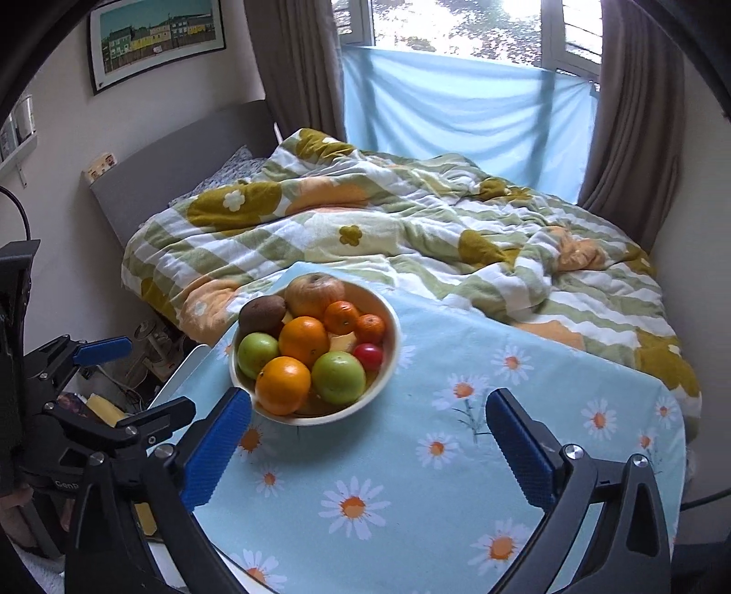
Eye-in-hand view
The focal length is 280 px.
<question>More than 0.024 m wide: is that true of the large orange?
[A] Yes
[B] No</question>
<answer>[A]</answer>
<question>how far the small red fruit at pixel (x=368, y=357) from the large orange at pixel (x=283, y=385)
[A] 0.094 m
[B] 0.064 m</question>
<answer>[A]</answer>
<question>What is the distance between the camera and the small red fruit?
[A] 0.293 m
[B] 0.170 m</question>
<answer>[A]</answer>
<question>Please identify which of the large orange and the cream bowl is nearest the camera.
[A] the large orange
[B] the cream bowl</question>
<answer>[A]</answer>
